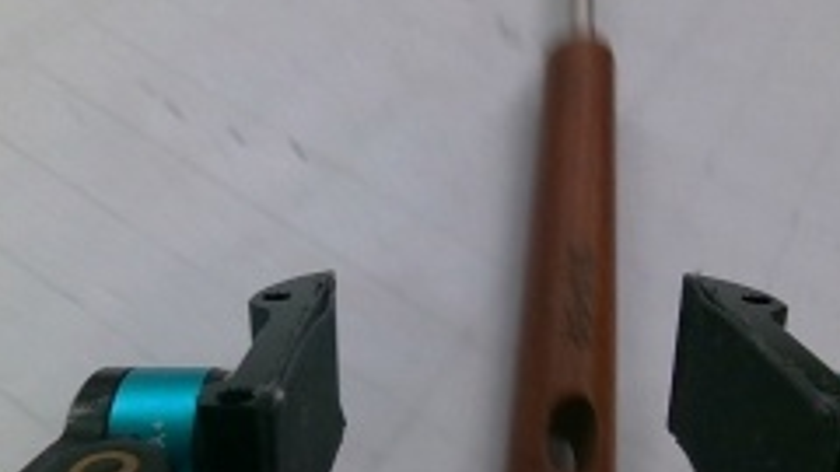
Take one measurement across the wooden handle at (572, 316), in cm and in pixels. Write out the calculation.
Real size ≈ 1.7 cm
Edges: (523, 316), (614, 316)
Size in pixels = 614 − 523 = 91 px
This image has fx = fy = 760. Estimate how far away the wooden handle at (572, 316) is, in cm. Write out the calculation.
Depth = focal length × real size ÷ size in pixels = 760 × 1.7 ÷ 91 = 14.2 cm
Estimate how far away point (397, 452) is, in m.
0.136
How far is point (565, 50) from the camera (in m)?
0.193
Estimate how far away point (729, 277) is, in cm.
17.1
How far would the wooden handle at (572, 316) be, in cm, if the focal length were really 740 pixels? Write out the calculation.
Depth = focal length × real size ÷ size in pixels = 740 × 1.7 ÷ 91 = 13.8 cm
